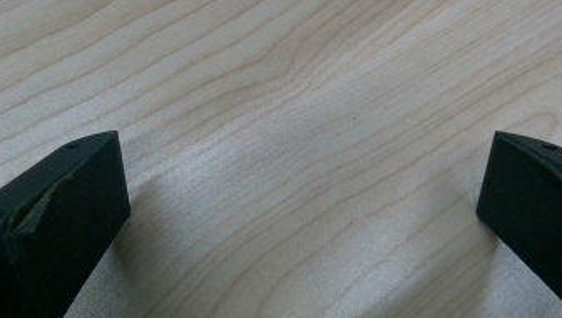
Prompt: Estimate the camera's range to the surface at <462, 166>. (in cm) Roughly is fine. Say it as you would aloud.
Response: thirteen centimetres

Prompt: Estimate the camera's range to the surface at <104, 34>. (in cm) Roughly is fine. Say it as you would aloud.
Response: fourteen centimetres

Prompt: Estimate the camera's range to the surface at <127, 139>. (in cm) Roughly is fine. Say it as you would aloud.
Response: thirteen centimetres

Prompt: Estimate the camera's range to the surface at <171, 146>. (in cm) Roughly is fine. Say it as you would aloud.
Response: thirteen centimetres

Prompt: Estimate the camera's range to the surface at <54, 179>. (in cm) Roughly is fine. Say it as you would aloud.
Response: seven centimetres

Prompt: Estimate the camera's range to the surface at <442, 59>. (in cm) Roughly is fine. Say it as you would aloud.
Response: fifteen centimetres

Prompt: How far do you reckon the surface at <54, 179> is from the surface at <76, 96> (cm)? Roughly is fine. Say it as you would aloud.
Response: eight centimetres

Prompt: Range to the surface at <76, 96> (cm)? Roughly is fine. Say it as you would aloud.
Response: thirteen centimetres

